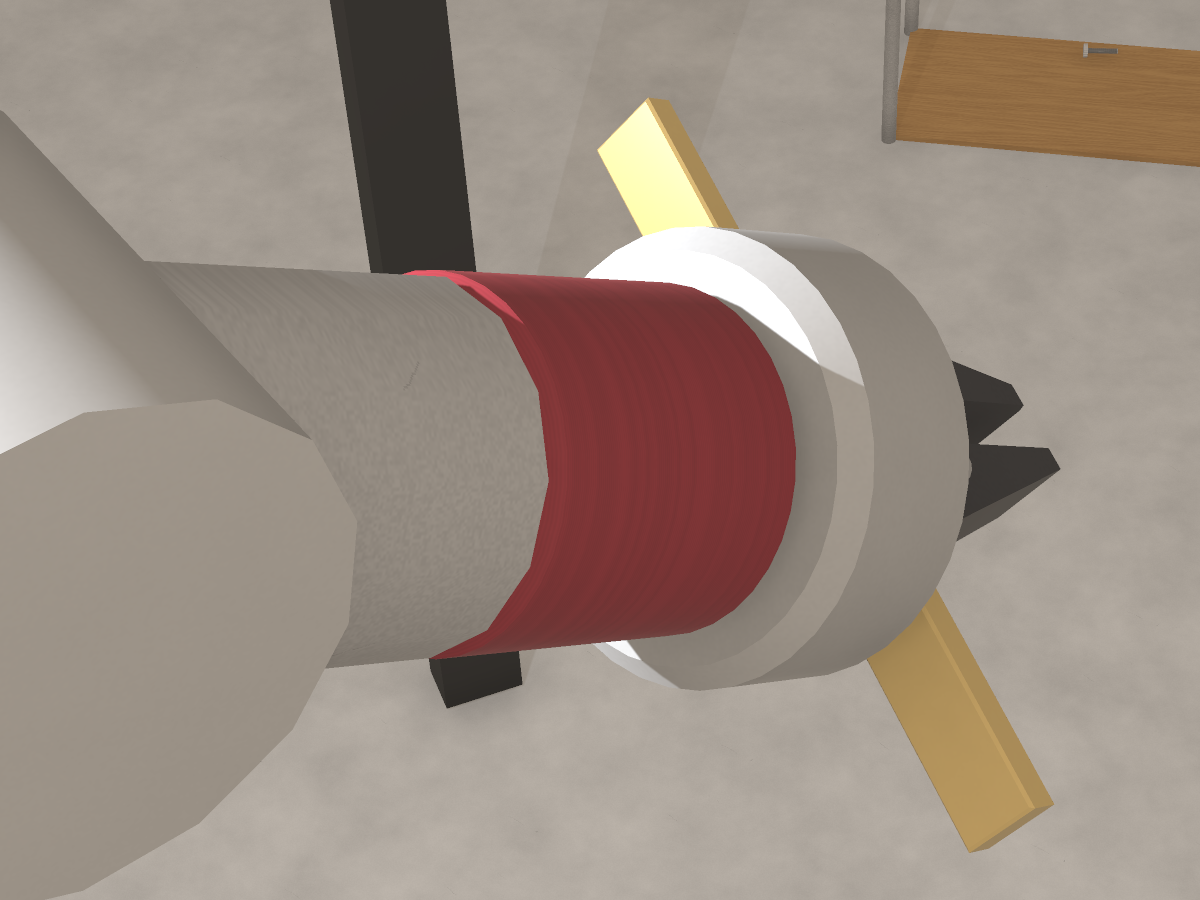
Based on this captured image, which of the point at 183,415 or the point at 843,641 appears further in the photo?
the point at 843,641

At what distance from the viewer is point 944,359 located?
363 millimetres

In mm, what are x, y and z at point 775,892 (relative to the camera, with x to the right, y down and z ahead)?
(114, 286, 1657)

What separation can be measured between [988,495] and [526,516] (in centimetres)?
11.1

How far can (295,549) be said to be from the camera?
0.264 m

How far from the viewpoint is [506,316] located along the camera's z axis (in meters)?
0.318

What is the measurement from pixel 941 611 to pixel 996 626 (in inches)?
57.30

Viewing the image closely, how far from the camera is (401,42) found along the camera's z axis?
139.1 cm

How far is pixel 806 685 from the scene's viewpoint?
177.9 centimetres

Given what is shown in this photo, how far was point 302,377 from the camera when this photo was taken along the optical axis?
28.5cm

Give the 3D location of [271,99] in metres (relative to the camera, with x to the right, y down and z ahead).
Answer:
(-0.294, -0.313, 2.290)

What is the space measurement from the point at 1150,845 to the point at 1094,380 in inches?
17.36

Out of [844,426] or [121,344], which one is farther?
[844,426]

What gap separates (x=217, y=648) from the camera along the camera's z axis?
26.5cm

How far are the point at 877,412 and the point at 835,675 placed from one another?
145.1 centimetres

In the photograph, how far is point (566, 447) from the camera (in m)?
0.313

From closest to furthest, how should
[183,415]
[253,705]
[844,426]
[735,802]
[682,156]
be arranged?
[183,415] → [253,705] → [844,426] → [682,156] → [735,802]

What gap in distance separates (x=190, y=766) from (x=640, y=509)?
0.075 metres

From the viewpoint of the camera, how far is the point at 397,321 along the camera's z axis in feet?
0.991

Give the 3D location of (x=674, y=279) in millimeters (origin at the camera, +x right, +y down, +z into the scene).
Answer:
(11, -24, 364)

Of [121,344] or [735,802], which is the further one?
[735,802]

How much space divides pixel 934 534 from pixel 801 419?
27mm

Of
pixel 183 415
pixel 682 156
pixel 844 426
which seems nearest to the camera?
pixel 183 415
